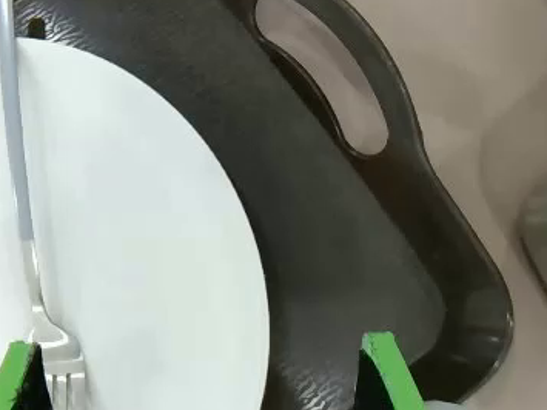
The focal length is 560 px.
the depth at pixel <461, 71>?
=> 0.251m
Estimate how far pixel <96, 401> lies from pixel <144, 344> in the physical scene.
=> 0.034m
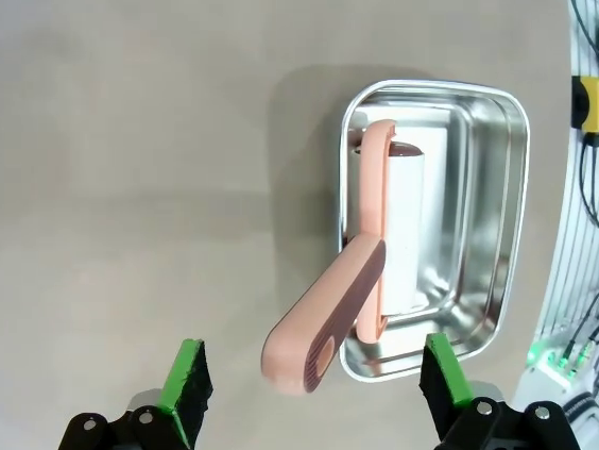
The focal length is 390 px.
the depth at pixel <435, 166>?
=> 0.261m
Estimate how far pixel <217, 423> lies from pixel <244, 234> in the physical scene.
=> 0.169m
